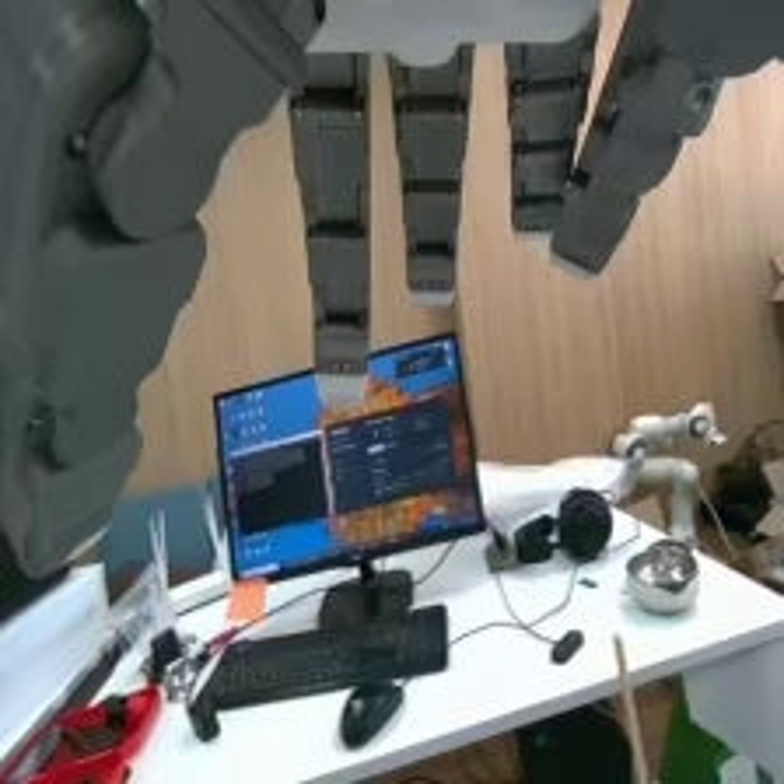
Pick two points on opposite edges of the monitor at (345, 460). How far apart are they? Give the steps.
Real size ~ 53.0 cm
Edges: (223, 485), (470, 435)
Apparent size = sqrt((470 - 223)**2 + (485 - 435)**2) = 252 px
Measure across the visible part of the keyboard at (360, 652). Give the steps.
Real size ~ 42.3 cm
Edges: (213, 680), (447, 637)
Apparent size = sqrt((447 - 213)**2 + (680 - 637)**2) = 238 px
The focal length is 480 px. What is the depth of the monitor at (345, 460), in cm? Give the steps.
Distance = focal length * real size / apparent size = 480 * 53.0 / 252 = 101.0 cm
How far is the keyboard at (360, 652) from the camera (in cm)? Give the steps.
Distance = focal length * real size / apparent size = 480 * 42.3 / 238 = 85.3 cm
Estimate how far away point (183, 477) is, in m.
2.511
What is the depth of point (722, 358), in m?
2.700
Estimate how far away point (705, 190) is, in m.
2.679
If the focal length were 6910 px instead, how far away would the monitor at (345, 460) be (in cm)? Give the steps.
Distance = focal length * real size / apparent size = 6910 * 53.0 / 252 = 1453.3 cm
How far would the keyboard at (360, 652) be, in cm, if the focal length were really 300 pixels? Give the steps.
Distance = focal length * real size / apparent size = 300 * 42.3 / 238 = 53.3 cm
